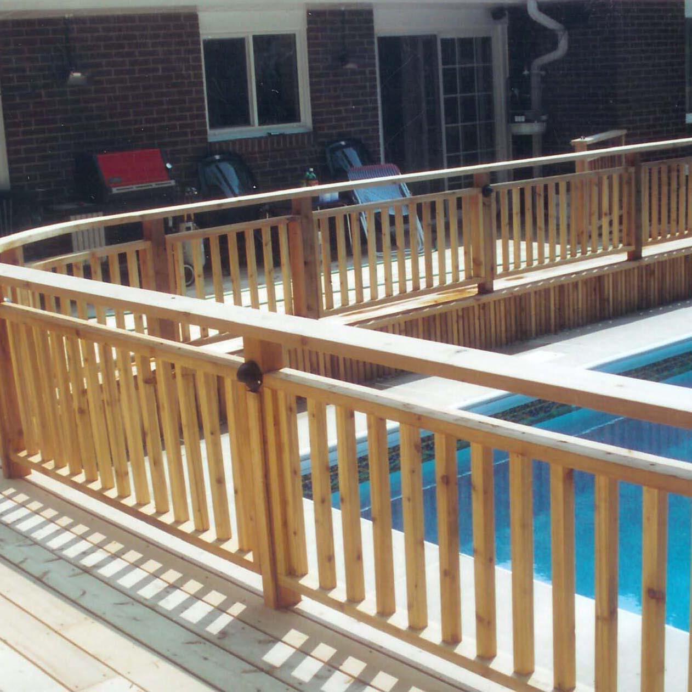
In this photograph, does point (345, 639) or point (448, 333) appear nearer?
point (345, 639)

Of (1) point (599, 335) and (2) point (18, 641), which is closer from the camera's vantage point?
(2) point (18, 641)

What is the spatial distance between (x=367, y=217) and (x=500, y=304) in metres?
1.18

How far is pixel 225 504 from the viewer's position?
3061mm

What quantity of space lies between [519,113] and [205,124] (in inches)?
155

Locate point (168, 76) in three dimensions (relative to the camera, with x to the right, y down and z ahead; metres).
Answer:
(-1.52, -2.32, 9.18)

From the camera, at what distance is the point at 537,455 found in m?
2.12

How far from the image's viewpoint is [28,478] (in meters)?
4.17

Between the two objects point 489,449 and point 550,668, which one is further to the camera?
point 550,668

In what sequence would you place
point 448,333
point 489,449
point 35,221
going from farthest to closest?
point 35,221 > point 448,333 > point 489,449

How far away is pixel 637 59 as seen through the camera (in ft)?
37.4

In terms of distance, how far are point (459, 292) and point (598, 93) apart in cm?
529

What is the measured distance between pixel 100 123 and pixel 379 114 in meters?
3.01

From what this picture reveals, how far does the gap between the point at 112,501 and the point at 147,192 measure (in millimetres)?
5391

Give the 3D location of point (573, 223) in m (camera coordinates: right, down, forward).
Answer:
(1.60, -0.86, 7.52)

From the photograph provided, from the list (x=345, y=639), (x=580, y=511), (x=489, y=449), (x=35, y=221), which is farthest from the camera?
(x=35, y=221)

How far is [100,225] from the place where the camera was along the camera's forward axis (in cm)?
504

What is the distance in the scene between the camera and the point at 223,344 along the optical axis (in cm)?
605

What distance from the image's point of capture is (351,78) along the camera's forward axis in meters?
10.3

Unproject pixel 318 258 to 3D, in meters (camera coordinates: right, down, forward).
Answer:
(-0.16, -0.50, 6.19)

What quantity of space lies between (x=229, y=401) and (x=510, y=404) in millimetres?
3446

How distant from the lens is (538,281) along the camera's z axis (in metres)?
7.35

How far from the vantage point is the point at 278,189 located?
9906 mm
